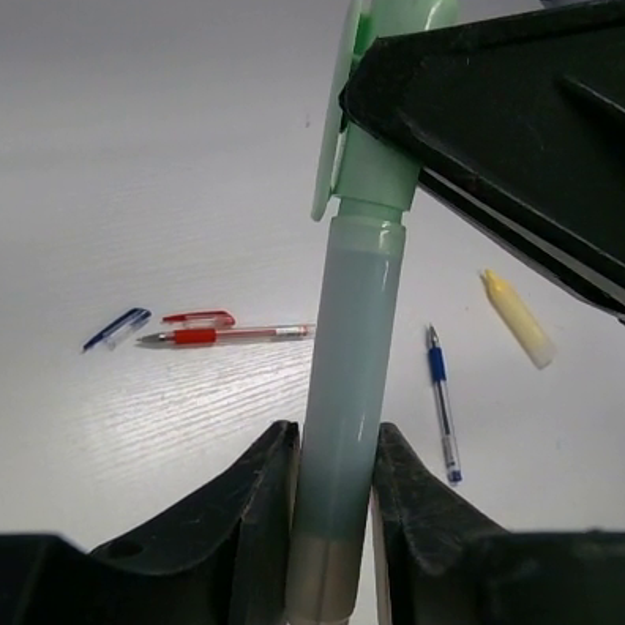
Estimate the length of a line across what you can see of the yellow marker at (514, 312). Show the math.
True span ≈ 10.3 cm
Endpoints: (485, 271), (549, 361)
Apparent span = √((549 - 485)² + (361 - 271)²) = 110 px
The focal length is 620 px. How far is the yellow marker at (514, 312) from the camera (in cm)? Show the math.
Distance from the camera = focal length · true span / apparent span = 620 · 10.3 / 110 = 58.1 cm
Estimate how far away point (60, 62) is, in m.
0.490
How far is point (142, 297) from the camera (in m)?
0.441
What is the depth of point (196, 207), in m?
0.488
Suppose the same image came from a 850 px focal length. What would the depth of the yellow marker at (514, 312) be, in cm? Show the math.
Distance from the camera = focal length · true span / apparent span = 850 · 10.3 / 110 = 79.6 cm
